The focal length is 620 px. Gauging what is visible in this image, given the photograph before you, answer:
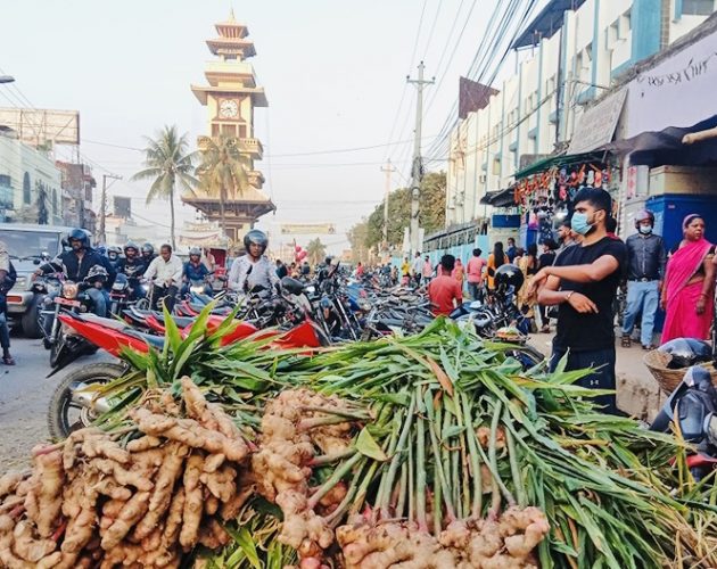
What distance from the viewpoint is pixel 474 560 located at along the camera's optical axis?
135cm

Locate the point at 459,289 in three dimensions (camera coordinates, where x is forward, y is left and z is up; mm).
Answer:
(7594, -1229, -62)

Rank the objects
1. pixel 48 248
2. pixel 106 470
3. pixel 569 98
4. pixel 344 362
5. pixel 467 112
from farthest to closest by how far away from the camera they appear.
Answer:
pixel 467 112 > pixel 569 98 > pixel 48 248 > pixel 344 362 > pixel 106 470

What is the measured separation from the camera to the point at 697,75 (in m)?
6.30

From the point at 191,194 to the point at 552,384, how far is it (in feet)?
160

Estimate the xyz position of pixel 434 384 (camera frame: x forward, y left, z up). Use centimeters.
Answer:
(201, -24, -32)

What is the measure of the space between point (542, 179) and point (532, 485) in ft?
33.1

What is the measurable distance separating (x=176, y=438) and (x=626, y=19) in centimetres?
1848

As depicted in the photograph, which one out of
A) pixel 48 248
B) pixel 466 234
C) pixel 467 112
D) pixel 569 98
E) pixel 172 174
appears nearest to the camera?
pixel 48 248

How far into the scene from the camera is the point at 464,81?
112 ft

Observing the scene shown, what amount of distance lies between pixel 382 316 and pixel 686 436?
189 inches

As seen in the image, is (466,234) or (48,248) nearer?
(48,248)

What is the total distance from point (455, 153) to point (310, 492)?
40.0 meters

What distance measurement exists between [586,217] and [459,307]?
11.5 ft

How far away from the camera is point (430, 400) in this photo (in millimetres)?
1936

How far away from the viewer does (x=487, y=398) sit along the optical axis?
1.97 m

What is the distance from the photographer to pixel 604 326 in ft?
11.1

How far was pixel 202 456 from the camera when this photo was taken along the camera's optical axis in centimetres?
161

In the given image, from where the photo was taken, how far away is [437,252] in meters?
33.2

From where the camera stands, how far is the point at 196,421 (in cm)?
171

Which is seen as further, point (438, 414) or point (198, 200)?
point (198, 200)

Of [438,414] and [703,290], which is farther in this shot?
[703,290]

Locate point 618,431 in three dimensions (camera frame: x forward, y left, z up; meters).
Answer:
(2.03, -0.85, -0.48)
